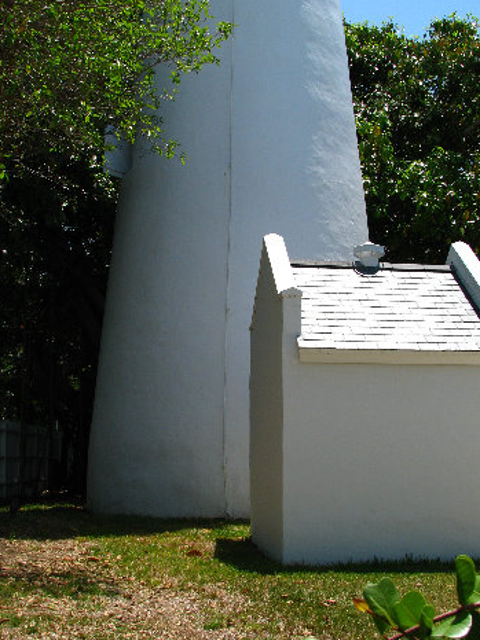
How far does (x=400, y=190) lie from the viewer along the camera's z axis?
64.8 ft

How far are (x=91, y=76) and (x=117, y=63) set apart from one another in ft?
1.34

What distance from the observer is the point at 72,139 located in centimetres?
1251

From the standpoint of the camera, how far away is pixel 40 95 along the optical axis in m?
10.5

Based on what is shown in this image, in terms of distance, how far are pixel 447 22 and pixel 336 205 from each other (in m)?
10.7

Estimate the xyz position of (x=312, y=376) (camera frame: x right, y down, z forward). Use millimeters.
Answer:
(889, 696, 9868)

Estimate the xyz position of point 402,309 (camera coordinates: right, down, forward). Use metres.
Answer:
(2.14, -0.14, 10.67)

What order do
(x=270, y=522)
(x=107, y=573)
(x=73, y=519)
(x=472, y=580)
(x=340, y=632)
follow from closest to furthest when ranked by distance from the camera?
1. (x=472, y=580)
2. (x=340, y=632)
3. (x=107, y=573)
4. (x=270, y=522)
5. (x=73, y=519)

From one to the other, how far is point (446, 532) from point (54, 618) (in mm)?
5113

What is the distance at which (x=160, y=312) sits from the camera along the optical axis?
608 inches

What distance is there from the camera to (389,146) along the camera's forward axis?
20.6 metres

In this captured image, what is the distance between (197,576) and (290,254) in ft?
26.2

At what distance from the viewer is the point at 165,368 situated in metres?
15.1

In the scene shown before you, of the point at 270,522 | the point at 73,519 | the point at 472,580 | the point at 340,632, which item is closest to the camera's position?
the point at 472,580

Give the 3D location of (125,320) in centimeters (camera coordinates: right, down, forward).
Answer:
(-224, 2, 1599)

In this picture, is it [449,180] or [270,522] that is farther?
[449,180]

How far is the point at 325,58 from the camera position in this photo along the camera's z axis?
16759mm

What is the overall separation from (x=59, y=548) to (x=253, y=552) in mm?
2463

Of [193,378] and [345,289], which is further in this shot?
[193,378]

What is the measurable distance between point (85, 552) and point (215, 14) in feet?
36.4

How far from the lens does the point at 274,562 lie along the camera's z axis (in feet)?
31.7

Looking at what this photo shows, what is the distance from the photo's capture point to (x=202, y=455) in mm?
14633

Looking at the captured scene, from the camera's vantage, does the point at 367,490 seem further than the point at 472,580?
Yes
